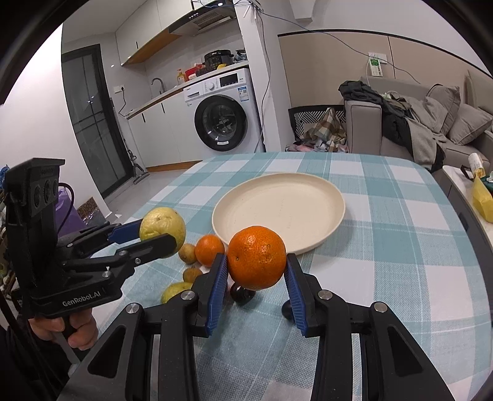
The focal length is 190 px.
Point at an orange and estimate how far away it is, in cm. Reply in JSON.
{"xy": [255, 251], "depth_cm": 10.5}
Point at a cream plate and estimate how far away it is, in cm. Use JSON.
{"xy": [302, 206], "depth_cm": 29.2}
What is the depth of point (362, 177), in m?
0.336
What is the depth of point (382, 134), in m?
0.821
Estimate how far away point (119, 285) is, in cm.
9.6
